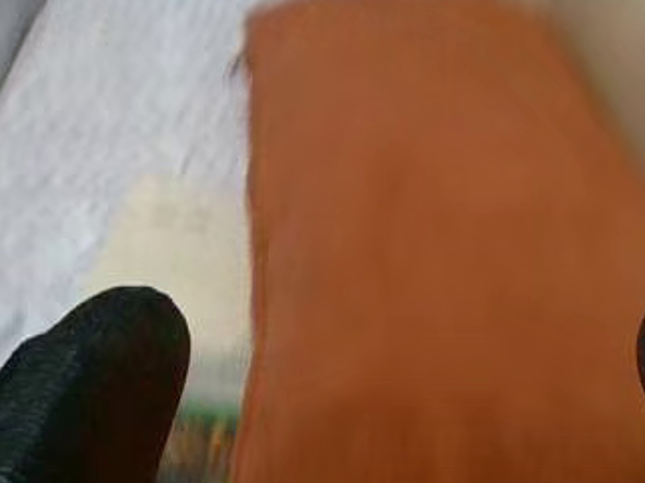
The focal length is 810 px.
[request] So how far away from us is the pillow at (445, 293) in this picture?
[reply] It's roughly 33.4 centimetres from the lens.
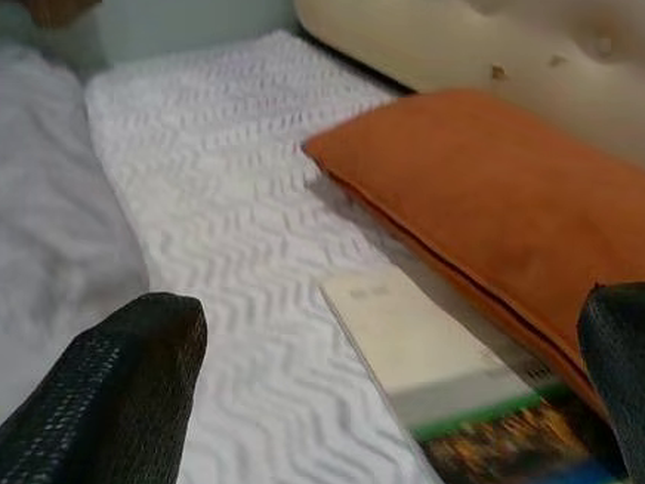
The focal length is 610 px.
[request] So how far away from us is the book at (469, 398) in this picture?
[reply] It's roughly 45.2 centimetres from the lens.
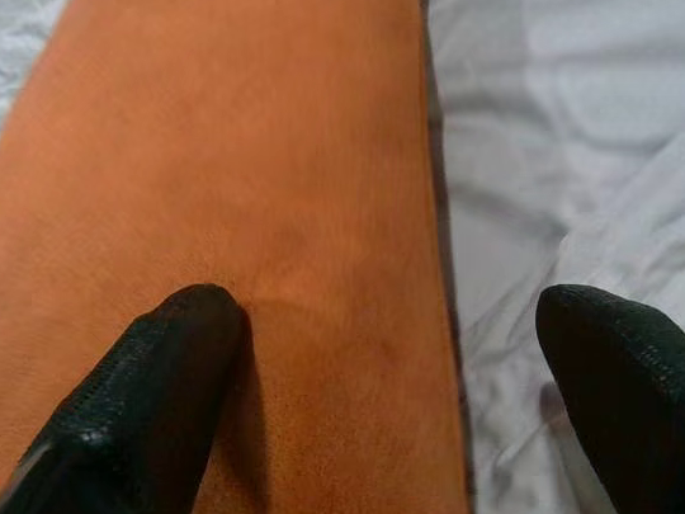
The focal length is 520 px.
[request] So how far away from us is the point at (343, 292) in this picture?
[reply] It's roughly 11.1 centimetres from the lens.
